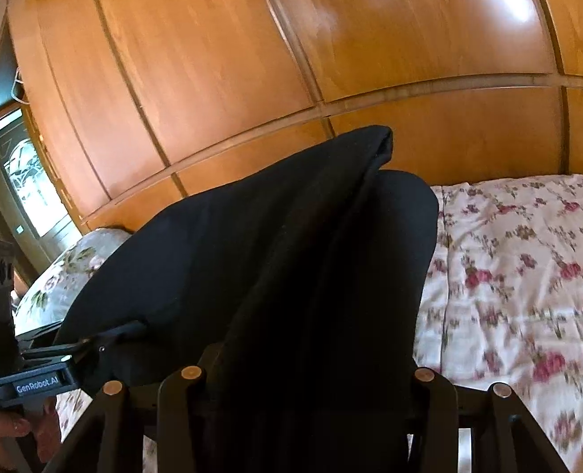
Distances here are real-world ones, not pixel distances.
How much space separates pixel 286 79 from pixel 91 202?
916mm

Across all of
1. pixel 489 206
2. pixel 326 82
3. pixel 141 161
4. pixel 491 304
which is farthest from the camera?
pixel 141 161

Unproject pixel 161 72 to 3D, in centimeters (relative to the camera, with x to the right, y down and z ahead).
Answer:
(-27.1, -33.9, 44.2)

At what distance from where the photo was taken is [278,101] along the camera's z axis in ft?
1.355

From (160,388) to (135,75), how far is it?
64.9cm

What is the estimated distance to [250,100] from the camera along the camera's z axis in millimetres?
429

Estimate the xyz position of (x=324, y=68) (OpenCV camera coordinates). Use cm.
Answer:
(4.6, -25.2, 35.3)

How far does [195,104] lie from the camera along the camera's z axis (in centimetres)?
46.7

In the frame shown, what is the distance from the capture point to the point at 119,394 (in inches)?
2.35

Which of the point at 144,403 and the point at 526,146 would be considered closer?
the point at 144,403

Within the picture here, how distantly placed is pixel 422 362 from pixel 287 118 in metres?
0.401

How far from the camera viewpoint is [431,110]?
0.329m

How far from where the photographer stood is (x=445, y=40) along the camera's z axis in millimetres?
256

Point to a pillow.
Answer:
(64,272)

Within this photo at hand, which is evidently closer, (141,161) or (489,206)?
(489,206)

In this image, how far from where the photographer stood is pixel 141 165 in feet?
2.061

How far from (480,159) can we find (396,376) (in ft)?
1.326

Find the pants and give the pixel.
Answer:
(265, 250)

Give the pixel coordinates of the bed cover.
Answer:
(554,294)

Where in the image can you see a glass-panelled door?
[29, 187]

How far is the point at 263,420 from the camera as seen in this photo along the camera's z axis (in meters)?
0.067
